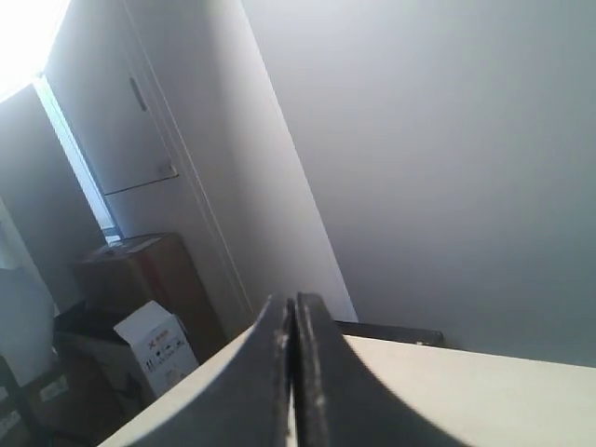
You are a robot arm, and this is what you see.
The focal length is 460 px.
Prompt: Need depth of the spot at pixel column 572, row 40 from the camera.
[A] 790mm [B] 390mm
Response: A

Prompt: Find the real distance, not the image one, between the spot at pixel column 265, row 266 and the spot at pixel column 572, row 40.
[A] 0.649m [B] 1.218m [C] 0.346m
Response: B

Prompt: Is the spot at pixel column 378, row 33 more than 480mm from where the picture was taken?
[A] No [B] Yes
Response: B

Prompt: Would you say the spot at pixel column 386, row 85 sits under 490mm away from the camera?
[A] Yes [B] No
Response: B

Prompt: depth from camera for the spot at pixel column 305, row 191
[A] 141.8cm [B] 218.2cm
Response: A

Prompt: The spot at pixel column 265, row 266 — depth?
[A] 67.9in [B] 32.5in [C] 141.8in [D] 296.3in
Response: A

